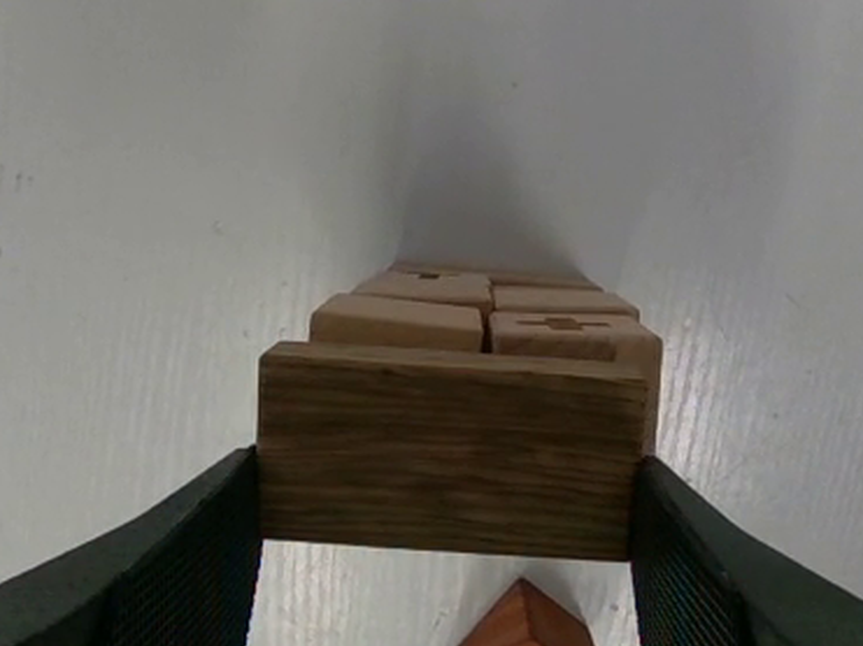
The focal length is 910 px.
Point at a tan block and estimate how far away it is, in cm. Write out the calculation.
Pixel: (354, 319)
Opposite edges: (313, 317), (482, 328)
Size in pixels = √((482 - 313)² + (328 - 317)²) = 169 px
Physical size ≈ 2.9 cm
Distance from the camera = focal length × physical size / size in pixels = 910 × 2.9 / 169 = 15.6 cm
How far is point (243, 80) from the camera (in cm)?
26.1
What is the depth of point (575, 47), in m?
0.262
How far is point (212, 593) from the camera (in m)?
0.121
